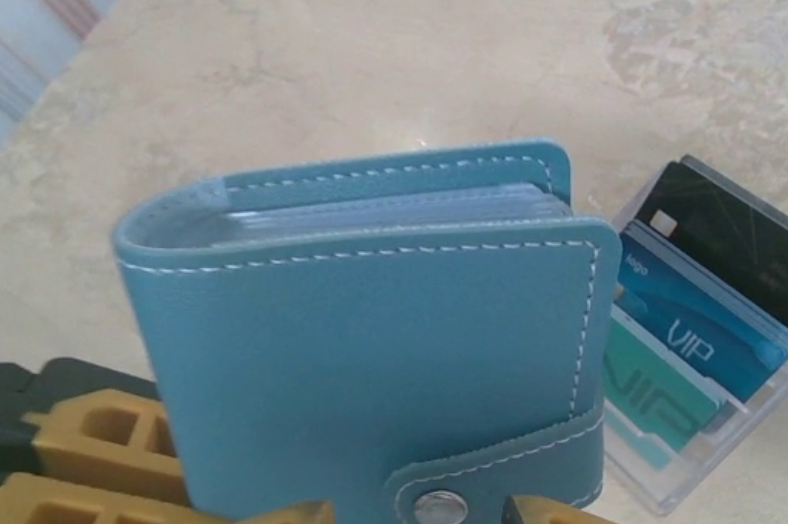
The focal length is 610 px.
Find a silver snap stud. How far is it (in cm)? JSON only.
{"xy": [436, 509], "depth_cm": 10.2}
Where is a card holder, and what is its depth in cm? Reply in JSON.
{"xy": [376, 405], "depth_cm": 9.4}
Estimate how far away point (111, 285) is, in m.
0.427
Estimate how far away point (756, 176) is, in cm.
33.4
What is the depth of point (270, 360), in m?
0.090
